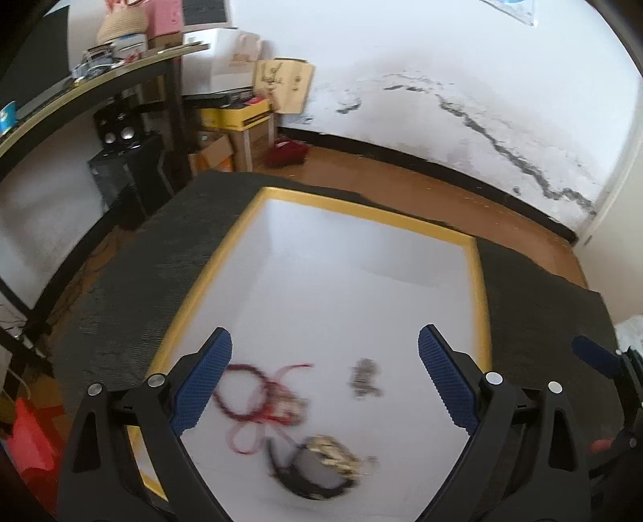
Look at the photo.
[INFO] pixel (508,368) z-depth: 24.9 cm
[INFO] proximity winner pixel (411,101) vs pixel (353,376): Pixel (353,376)
[INFO] camera-to-pixel (433,353) distance: 9.5 cm
[INFO] lens-to-pixel (385,257) distance: 29.9 cm
[INFO] pixel (481,161) distance from lens: 121.4 cm
[INFO] viewer distance to pixel (283,139): 137.3 cm
[INFO] 3D dist pixel (385,257) to pixel (353,376): 14.6 cm
